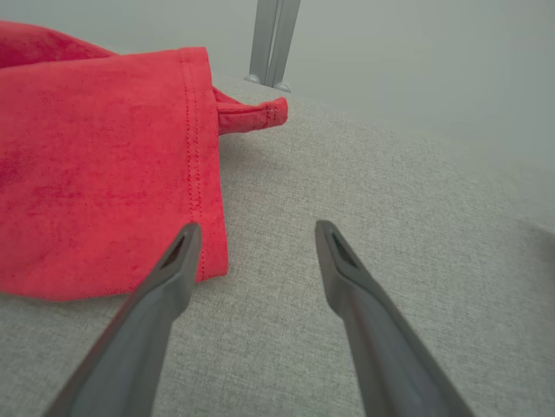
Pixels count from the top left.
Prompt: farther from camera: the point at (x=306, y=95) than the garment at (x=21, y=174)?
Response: yep

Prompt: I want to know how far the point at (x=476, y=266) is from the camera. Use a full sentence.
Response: From the viewpoint of this photo, the point at (x=476, y=266) is 0.210 m away.

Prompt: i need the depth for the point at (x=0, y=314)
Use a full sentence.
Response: The distance between the lens and the point at (x=0, y=314) is 0.121 m.

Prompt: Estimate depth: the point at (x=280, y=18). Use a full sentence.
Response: The distance between the lens and the point at (x=280, y=18) is 0.530 m.

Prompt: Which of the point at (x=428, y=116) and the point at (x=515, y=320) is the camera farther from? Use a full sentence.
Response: Comparing the point at (x=515, y=320) and the point at (x=428, y=116), the more distant object is the point at (x=428, y=116).

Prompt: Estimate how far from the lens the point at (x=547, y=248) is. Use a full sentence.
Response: Relative to the camera, the point at (x=547, y=248) sits at a depth of 0.244 m.

